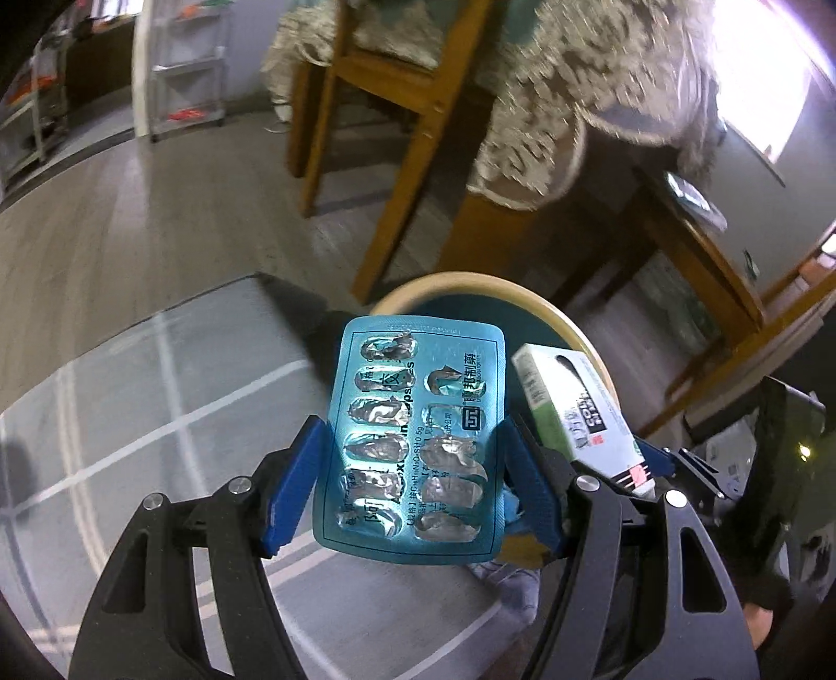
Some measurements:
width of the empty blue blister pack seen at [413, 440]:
0.06 metres
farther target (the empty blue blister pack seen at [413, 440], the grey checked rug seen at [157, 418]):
the grey checked rug
